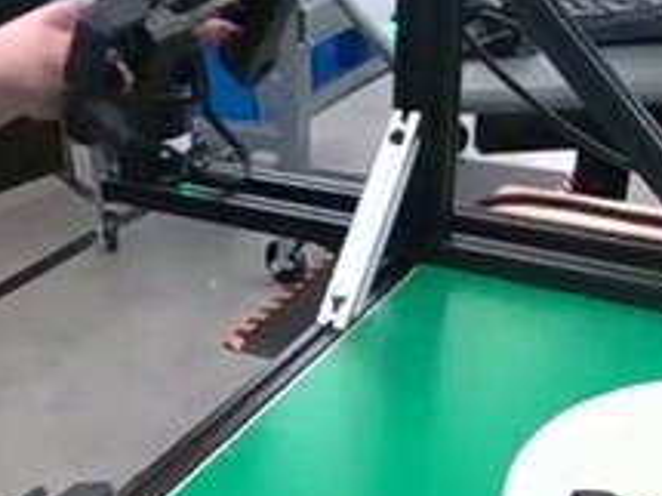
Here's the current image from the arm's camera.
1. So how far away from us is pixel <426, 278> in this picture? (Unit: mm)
698 mm
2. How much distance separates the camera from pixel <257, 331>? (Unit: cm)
236.7 cm
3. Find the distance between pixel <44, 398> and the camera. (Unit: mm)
2081 mm
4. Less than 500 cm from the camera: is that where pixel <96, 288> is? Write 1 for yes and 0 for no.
1
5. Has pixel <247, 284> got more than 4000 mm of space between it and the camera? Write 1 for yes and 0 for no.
0
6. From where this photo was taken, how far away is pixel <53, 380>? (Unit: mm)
2152 mm
